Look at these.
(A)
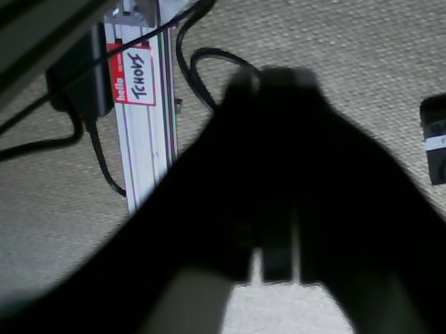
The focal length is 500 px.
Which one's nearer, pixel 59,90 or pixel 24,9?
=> pixel 24,9
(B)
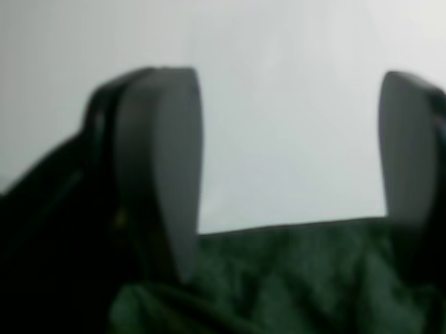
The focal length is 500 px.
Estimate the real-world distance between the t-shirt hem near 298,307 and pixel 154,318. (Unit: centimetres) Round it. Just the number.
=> 5
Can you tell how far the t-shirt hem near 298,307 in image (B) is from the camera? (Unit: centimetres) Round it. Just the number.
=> 18
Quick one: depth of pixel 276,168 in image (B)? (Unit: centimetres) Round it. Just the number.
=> 21
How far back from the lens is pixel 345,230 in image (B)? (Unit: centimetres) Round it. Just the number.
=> 19
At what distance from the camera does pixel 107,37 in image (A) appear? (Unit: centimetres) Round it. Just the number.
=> 58
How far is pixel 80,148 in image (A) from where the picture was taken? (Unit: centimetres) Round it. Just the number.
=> 79
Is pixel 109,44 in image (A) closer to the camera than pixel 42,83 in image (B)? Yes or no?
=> No.
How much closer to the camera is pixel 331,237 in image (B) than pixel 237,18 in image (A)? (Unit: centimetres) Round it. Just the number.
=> 43
